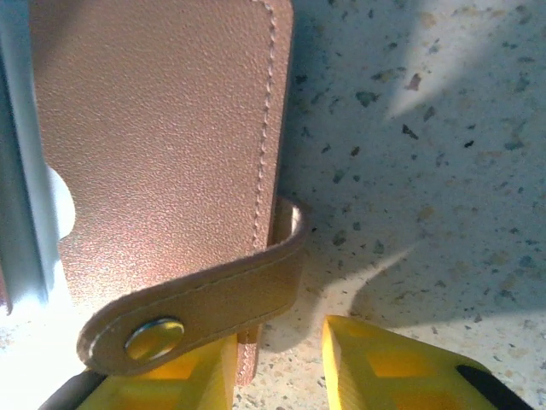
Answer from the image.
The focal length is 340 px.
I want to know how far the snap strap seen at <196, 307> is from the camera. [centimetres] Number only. 6.0
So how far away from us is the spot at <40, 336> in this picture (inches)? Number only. 5.0
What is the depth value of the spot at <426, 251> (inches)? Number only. 3.2
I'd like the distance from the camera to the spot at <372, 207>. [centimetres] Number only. 8.0
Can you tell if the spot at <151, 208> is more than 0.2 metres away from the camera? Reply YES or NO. NO.
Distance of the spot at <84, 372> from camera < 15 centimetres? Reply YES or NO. YES.
